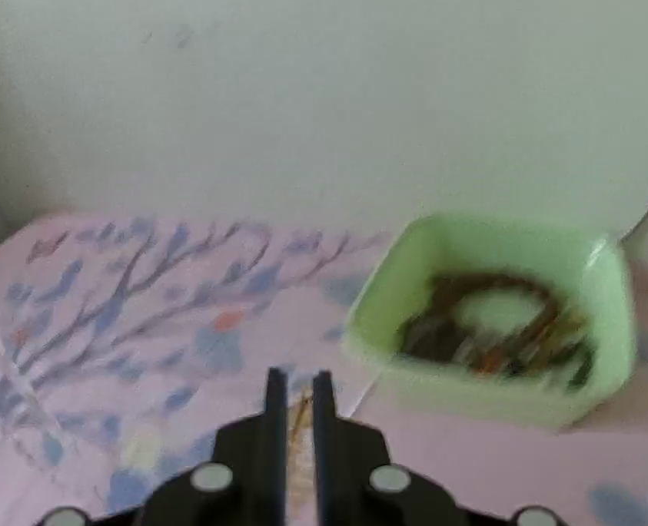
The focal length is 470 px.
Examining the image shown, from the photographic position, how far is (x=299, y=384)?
0.322m

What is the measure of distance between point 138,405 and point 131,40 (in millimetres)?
341

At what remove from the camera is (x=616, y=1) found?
0.227 metres

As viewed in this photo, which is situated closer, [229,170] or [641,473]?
[641,473]

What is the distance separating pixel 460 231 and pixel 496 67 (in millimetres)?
138

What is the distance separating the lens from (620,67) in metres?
0.252

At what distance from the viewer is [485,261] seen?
37.5 centimetres

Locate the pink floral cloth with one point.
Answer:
(622, 469)

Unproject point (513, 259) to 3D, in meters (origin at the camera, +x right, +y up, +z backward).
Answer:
(0.154, 0.004, -0.364)

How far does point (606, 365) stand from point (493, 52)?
21.7 centimetres

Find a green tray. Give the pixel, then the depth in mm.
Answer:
[500,397], 241 mm

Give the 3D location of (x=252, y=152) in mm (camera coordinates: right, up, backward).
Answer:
(-67, 105, -437)

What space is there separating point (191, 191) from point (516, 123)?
0.348 metres

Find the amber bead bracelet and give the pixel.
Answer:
(302, 444)

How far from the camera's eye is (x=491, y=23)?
27.8 cm

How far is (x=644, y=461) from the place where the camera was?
215 mm

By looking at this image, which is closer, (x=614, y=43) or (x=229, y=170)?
(x=614, y=43)

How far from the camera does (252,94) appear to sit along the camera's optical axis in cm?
39.4

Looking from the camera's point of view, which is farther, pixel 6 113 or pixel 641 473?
pixel 6 113

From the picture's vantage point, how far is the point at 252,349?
35.8 cm
